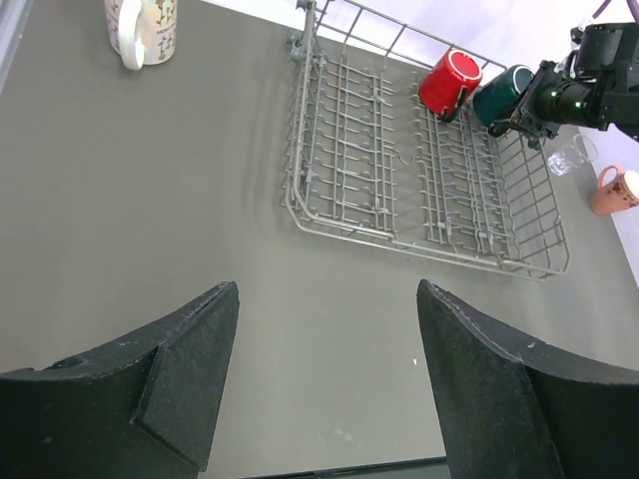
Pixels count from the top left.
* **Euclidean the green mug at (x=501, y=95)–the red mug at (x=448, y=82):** 93 mm.
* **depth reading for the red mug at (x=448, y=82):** 688 mm.
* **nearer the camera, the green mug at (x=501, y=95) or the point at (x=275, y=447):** The point at (x=275, y=447).
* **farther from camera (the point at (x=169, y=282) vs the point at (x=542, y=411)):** The point at (x=169, y=282).
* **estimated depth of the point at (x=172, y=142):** 531 mm.
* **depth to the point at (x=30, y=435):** 52 mm.
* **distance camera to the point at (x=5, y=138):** 455 mm.
